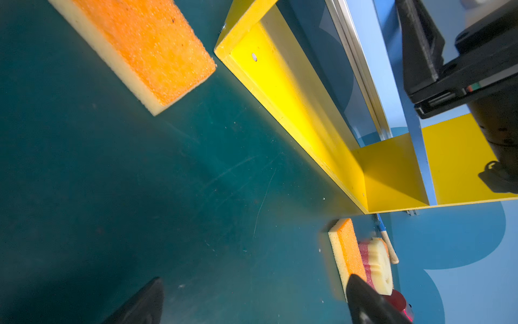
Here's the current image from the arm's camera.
Before grasping the orange sponge at x=139, y=34, should you move the gripper right? Yes or no?
Answer: no
vertical gripper-frame offset to the orange sponge at x=139, y=34, in cm?
Answer: 11.3 up
if the hand moves 5cm straight ahead, does it still fall short of the orange sponge at x=139, y=34
Yes or no?
Answer: yes
